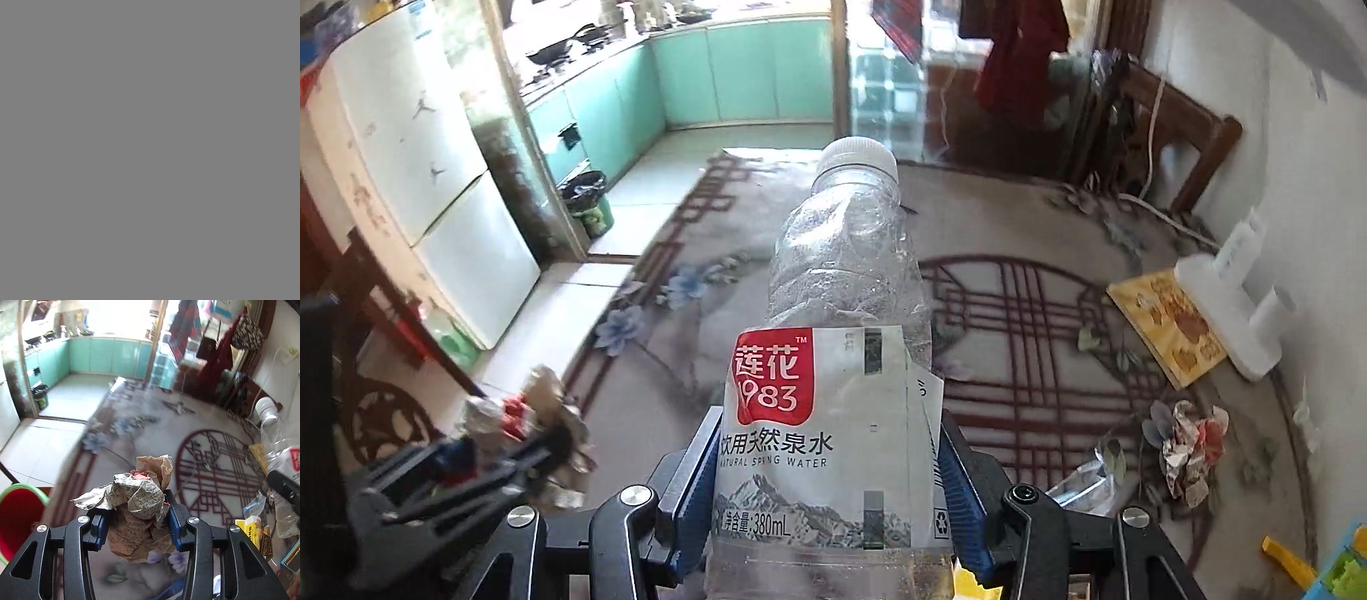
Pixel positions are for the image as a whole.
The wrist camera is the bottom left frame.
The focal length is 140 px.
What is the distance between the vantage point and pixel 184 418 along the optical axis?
0.47 m

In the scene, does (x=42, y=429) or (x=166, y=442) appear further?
(x=42, y=429)

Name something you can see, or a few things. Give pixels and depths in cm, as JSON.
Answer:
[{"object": "patterned carpet", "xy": [136, 429], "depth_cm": 38.1}]

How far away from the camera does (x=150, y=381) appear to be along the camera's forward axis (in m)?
1.07

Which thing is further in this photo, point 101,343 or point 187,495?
point 101,343

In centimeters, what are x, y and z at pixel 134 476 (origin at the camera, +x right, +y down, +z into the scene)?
(-1.1, 1.9, 10.0)

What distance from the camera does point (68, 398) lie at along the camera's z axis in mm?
1634

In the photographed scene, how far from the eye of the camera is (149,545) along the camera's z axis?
0.09 metres

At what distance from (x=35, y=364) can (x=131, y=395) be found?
1798 millimetres

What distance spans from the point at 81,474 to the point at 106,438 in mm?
113

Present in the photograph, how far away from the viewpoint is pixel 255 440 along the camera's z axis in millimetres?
541

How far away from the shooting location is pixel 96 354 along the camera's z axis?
1.96 metres

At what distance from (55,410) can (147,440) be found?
1.66 metres

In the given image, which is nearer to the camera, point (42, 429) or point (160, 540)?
point (160, 540)

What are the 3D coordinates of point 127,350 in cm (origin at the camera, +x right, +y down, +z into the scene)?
(-32.9, -165.4, 193.1)

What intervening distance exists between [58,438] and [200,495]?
136.5cm

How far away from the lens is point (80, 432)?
1303 millimetres

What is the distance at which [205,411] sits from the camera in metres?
0.55
